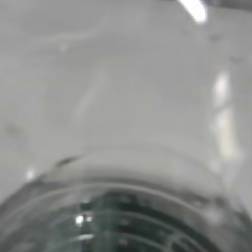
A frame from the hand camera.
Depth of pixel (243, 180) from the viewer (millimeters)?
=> 262 mm.
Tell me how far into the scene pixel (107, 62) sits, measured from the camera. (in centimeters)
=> 39.0 cm.
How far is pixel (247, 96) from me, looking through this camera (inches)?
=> 14.2 in.
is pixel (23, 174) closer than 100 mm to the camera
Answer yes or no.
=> No.
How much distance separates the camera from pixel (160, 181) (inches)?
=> 9.9 in.
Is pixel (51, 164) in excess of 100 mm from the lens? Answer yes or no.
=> Yes.
